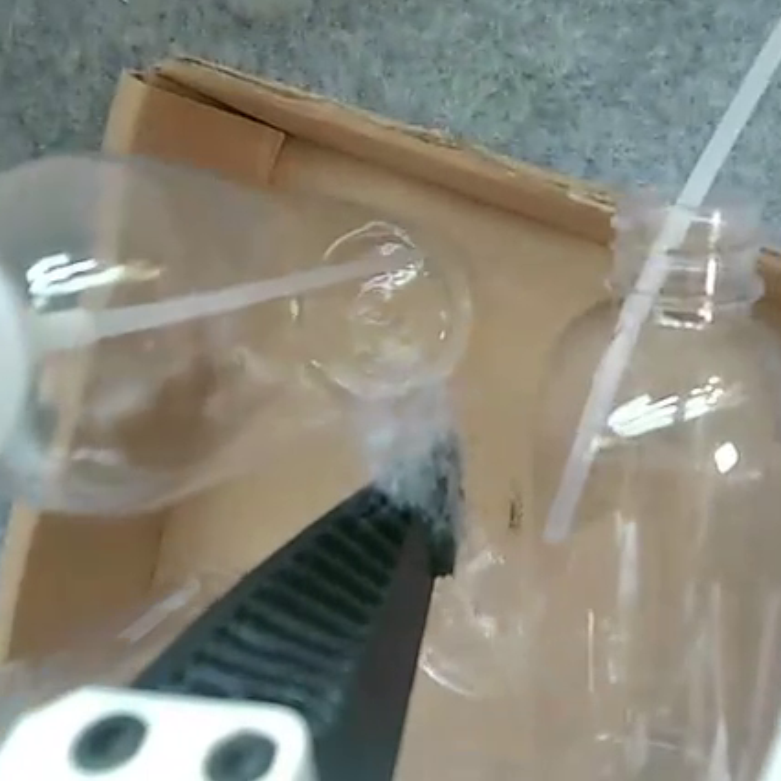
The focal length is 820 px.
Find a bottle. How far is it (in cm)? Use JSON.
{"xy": [121, 327], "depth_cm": 8.9}
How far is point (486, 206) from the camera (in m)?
0.160
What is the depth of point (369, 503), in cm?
11.7
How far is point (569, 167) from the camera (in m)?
0.157
